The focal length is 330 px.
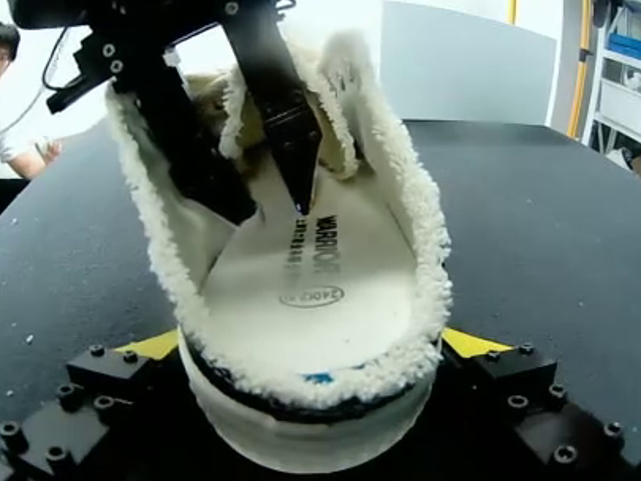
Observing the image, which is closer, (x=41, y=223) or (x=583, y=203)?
(x=41, y=223)

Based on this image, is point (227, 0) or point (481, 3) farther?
point (481, 3)

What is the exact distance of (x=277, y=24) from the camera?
0.104 metres

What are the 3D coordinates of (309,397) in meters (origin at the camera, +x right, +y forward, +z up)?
(-0.002, 0.057, -0.029)

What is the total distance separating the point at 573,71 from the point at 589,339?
2.272 metres

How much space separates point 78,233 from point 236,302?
0.501ft

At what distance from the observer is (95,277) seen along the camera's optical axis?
140mm

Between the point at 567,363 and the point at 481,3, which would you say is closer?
the point at 567,363

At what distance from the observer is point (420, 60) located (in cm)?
32.5

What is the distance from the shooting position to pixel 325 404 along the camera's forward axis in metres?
0.056

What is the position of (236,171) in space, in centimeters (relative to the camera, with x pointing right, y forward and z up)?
(-3.6, 13.6, 2.9)

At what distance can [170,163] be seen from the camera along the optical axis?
122mm

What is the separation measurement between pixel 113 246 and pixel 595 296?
10.39 inches

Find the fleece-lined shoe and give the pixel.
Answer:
[307, 437]

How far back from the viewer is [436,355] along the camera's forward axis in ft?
0.212

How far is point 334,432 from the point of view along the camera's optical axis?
2.29 inches

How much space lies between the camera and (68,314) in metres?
0.118

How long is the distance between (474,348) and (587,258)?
135 mm
